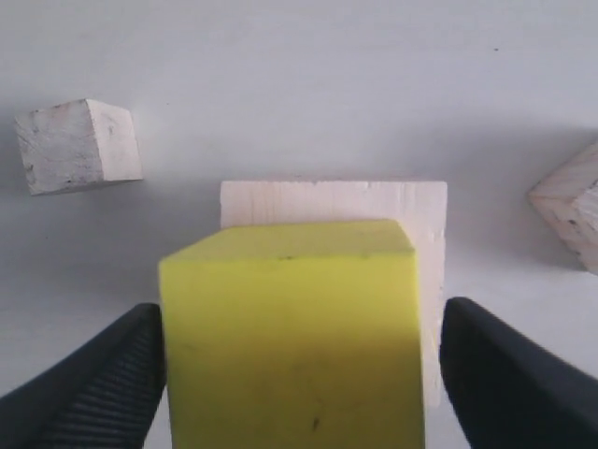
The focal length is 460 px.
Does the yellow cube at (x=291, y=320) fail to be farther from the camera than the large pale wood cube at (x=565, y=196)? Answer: yes
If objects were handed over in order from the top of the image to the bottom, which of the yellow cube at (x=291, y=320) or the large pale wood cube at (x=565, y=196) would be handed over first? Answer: the large pale wood cube
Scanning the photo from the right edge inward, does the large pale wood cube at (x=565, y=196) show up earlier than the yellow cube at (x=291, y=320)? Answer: yes
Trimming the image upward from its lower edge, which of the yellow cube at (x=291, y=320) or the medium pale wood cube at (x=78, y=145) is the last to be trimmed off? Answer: the medium pale wood cube
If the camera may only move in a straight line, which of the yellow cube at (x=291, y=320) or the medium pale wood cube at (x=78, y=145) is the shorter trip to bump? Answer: the yellow cube
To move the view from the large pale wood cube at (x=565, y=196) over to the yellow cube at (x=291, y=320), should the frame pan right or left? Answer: left
